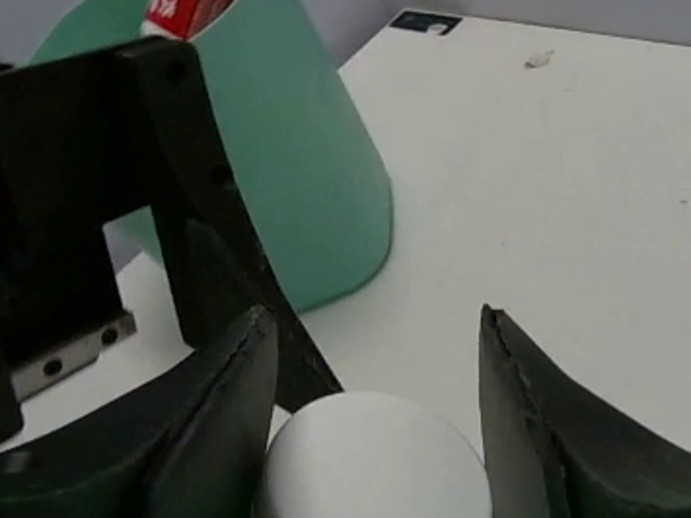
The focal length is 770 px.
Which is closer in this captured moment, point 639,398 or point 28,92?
point 28,92

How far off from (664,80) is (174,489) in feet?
2.144

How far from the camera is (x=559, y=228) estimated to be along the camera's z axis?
1.917 ft

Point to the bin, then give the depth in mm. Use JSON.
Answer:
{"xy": [277, 145], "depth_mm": 546}

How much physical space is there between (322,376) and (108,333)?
0.266 ft

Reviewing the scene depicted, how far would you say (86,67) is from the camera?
21.7 centimetres

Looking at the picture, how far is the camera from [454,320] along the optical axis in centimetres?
57.4

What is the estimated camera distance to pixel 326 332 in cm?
63.4

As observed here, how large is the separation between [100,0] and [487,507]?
2.116ft

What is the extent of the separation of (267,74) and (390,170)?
0.797 feet

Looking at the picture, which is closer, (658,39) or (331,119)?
(331,119)

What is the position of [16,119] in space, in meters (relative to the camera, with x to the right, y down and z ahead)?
(-0.086, -0.037, 0.207)

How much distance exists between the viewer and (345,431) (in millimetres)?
134

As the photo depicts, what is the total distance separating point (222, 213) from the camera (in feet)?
0.736

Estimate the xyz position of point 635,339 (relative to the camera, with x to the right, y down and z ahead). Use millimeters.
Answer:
(190, 53, 487)

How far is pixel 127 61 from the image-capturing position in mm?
215

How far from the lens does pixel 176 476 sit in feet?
0.278

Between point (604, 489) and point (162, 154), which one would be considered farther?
point (162, 154)
